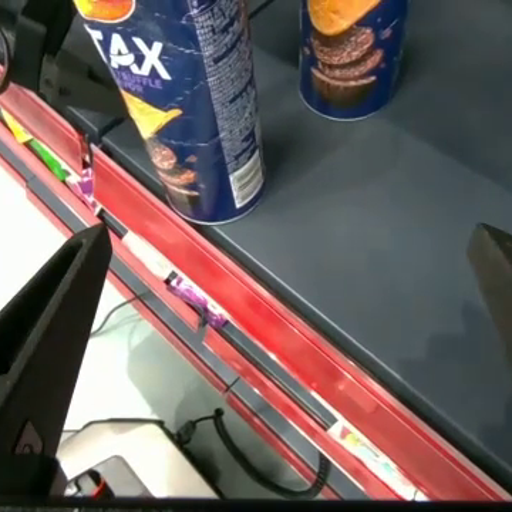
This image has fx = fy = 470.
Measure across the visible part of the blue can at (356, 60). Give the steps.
True size ≈ 6.1 cm
Endpoints: (300, 60), (400, 60)
Apparent size = 400 − 300 = 100 px
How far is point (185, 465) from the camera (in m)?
0.909
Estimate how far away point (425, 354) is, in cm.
24.3
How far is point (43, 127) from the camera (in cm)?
37.6
